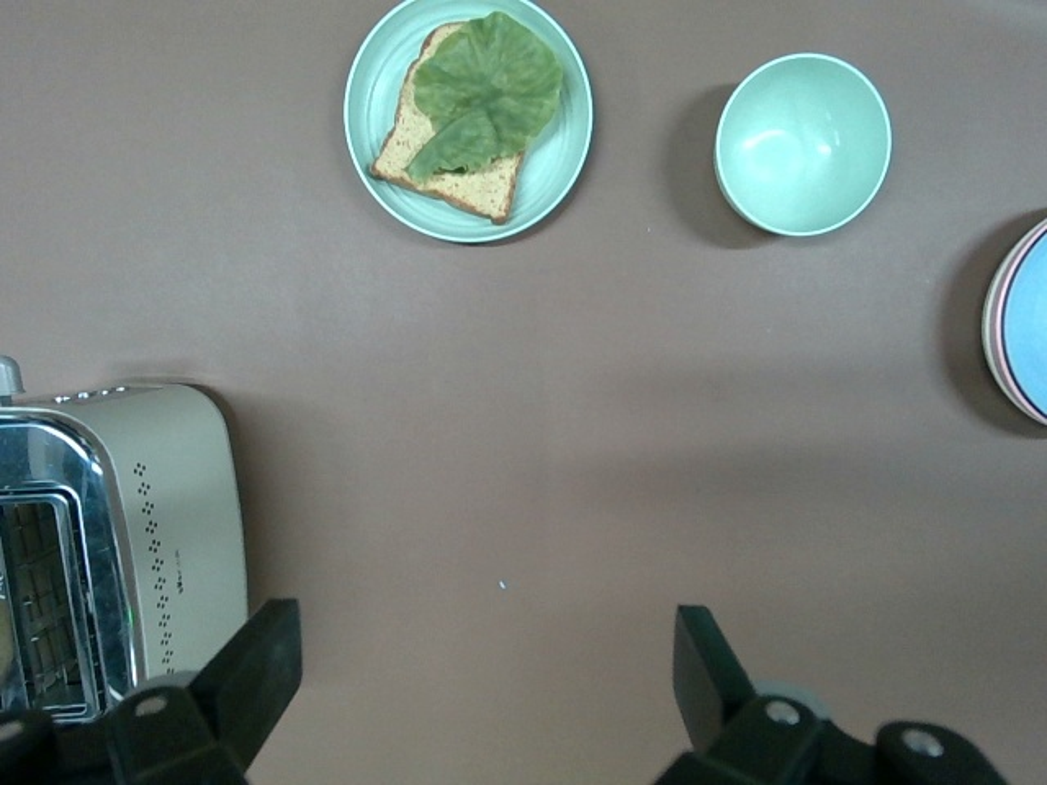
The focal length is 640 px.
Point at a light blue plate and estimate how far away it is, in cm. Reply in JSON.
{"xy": [553, 159], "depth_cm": 52.3}
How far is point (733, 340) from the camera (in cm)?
55.1
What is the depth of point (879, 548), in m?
0.575
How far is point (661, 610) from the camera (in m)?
0.580
